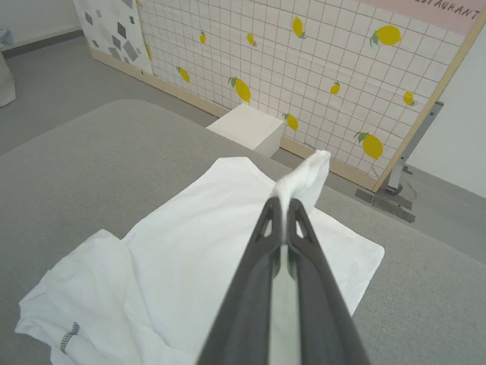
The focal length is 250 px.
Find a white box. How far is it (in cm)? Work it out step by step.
Position in the image: (252, 128)
Edge pixels: (224, 115), (280, 141)
Size in the image = √((280 - 224)² + (141 - 115)²) = 62 px
True size ≈ 26.0 cm
Distance from the camera = focal length × true size / size in the image = 250 × 26.0 / 62 = 104.8 cm
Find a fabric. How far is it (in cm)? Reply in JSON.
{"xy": [82, 181], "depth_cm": 45.1}
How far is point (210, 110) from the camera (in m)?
1.260
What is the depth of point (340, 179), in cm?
107.6
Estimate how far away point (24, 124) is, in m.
1.095
